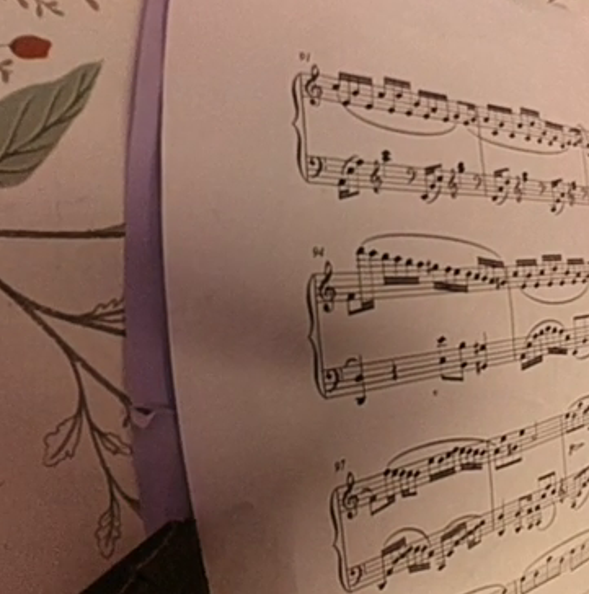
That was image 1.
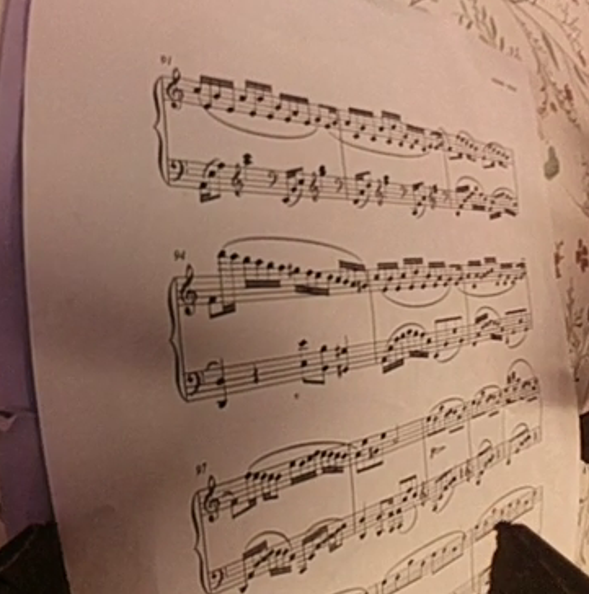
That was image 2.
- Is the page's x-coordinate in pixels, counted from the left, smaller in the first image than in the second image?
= no
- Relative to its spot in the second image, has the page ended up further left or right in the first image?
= right
